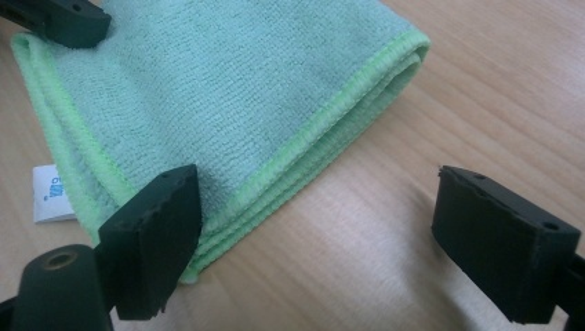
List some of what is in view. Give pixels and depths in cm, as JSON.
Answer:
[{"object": "white label", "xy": [48, 193], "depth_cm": 10.5}]

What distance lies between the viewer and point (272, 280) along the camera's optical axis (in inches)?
3.81

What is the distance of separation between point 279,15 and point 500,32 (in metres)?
0.11

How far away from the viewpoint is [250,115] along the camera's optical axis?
0.310ft

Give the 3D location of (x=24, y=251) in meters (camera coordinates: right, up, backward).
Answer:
(-0.094, -0.030, -0.104)

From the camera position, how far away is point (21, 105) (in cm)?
13.1

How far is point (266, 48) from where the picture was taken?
3.87 inches

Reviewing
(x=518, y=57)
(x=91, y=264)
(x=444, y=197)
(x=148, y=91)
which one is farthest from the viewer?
(x=518, y=57)

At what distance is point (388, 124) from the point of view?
12.0cm

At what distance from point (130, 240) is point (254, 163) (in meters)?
0.04

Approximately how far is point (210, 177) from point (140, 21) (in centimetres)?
7.6

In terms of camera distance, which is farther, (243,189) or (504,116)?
(504,116)

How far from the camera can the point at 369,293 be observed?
94 millimetres

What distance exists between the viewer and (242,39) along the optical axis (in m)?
0.10

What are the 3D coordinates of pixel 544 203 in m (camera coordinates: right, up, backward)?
(0.088, -0.013, -0.104)

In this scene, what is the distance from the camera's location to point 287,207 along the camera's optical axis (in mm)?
107

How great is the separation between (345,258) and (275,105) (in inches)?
2.15
